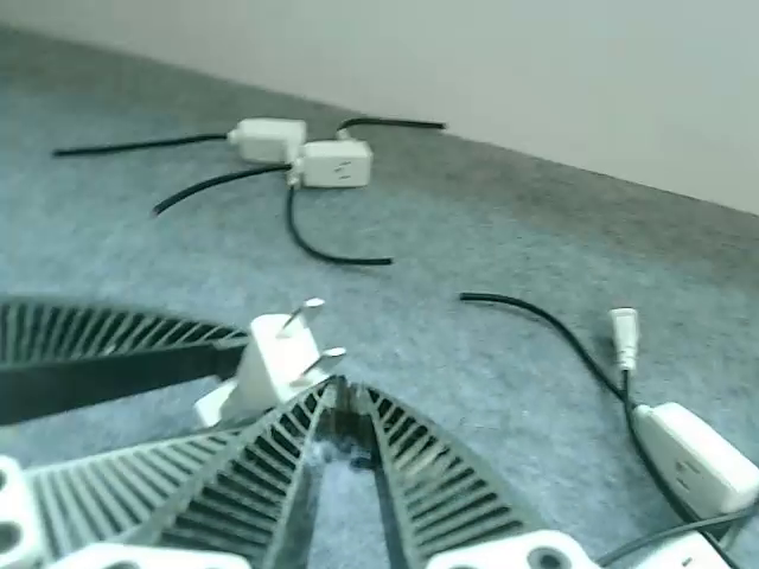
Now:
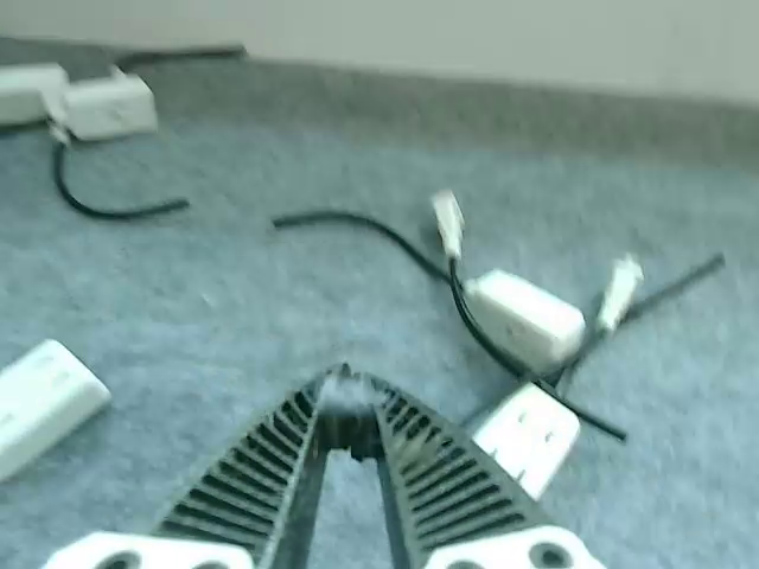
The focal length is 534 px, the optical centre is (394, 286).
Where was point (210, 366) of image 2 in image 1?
hidden
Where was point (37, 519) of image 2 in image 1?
hidden
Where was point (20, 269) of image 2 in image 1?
[252, 289]
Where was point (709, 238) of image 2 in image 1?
out of view
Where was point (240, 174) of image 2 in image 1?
[434, 243]
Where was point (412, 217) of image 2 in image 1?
[586, 321]
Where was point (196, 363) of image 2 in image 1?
hidden
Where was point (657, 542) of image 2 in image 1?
out of view
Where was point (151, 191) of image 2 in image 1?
[359, 243]
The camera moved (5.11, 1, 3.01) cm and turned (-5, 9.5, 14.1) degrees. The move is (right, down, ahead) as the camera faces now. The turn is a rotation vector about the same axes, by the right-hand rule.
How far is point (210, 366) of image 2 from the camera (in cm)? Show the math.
Same point in image 1: hidden, so can't triangulate
Depth by eye ≈ 23.7 cm
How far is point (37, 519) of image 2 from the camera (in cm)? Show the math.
Same point in image 1: hidden, so can't triangulate
Depth by eye ≈ 19.0 cm
